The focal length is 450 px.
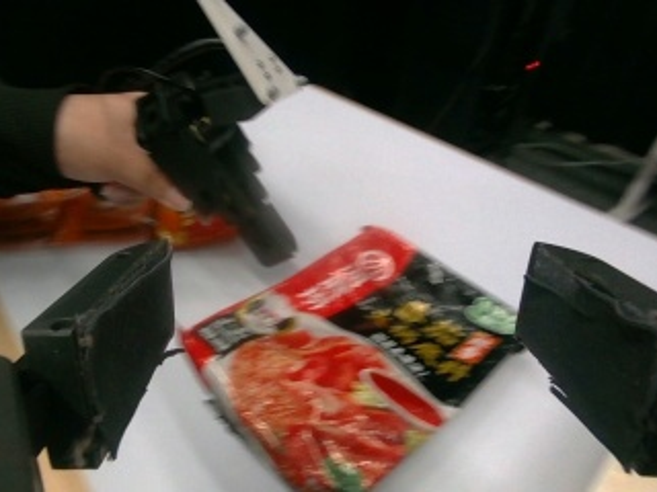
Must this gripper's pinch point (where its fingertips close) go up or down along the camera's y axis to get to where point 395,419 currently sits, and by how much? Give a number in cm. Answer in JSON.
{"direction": "down", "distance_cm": 8.8}

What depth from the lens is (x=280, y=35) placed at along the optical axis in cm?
153.4

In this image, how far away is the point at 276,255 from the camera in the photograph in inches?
12.24

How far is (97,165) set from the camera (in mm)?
282

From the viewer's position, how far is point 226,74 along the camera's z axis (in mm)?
253

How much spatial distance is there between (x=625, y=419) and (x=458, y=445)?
21.5 centimetres

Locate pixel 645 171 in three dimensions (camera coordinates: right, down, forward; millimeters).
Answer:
(1055, -251, 1546)

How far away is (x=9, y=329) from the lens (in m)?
0.306

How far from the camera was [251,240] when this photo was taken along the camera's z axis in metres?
0.306

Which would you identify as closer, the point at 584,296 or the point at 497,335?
the point at 584,296

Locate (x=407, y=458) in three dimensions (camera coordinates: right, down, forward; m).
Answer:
(0.045, 0.121, 0.256)

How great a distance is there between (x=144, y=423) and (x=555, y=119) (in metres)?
2.352

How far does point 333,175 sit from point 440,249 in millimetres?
153

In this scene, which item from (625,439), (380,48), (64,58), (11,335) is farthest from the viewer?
(380,48)

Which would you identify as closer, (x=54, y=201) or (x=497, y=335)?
(x=497, y=335)

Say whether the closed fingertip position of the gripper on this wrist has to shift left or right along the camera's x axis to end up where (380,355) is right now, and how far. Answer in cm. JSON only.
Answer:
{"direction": "right", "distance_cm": 3.0}

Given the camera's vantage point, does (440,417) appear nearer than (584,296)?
No

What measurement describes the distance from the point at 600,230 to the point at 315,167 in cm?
29.6

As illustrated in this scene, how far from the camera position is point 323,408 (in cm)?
24.5

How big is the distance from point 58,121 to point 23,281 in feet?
0.460

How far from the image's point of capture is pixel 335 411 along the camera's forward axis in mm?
245

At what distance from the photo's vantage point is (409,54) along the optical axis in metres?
1.514

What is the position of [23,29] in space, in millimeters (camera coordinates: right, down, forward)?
(-662, -472, 922)

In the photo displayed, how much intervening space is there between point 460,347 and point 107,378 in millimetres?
262

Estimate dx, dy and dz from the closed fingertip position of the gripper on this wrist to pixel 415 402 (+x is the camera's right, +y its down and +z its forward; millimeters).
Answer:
(47, 83, 143)

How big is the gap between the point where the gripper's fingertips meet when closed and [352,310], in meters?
0.201

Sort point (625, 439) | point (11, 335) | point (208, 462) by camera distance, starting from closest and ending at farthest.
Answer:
point (625, 439)
point (208, 462)
point (11, 335)
